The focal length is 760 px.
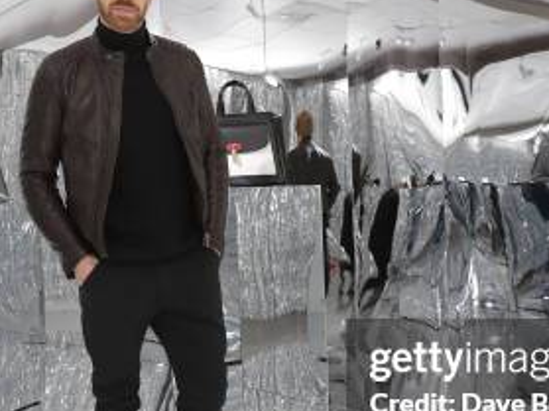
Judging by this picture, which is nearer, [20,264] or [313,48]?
[20,264]

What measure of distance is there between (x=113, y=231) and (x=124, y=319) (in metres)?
0.20

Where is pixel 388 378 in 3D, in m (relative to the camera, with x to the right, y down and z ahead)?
(0.45, 0.69, 3.04)

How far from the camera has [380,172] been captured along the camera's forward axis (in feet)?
10.0

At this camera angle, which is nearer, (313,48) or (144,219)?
(144,219)

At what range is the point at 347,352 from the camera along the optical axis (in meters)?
3.15

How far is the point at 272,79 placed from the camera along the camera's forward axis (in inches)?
120

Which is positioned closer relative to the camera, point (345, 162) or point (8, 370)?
point (8, 370)

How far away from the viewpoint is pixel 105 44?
1800 mm

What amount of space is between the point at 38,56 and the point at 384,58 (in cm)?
133

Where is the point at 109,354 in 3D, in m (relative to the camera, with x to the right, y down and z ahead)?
(-0.38, 0.34, 1.70)

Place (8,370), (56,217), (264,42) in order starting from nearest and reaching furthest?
(56,217)
(8,370)
(264,42)

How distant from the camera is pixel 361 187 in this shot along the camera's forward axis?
10.2 feet

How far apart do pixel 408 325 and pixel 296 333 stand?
1.44 ft

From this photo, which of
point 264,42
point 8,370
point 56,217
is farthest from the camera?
point 264,42

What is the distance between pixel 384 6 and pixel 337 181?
70 cm

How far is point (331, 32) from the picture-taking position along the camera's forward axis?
10.3 ft

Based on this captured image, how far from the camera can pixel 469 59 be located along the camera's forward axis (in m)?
2.66

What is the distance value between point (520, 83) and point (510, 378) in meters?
1.00

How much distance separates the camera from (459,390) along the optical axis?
2765 mm

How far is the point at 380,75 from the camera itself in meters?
3.05

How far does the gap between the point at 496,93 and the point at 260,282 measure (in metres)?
1.11

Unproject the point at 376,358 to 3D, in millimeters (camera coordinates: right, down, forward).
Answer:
(414, 624, 3094)
